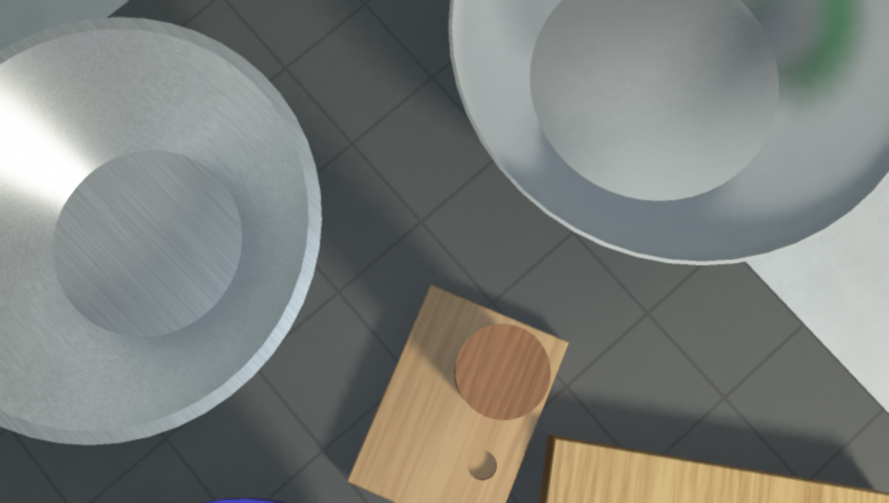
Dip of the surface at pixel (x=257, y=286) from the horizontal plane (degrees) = 49
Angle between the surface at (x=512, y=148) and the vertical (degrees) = 37
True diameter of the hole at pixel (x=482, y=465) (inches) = 0.4
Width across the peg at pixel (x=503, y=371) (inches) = 1.1
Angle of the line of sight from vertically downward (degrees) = 9
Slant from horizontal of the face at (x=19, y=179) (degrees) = 49
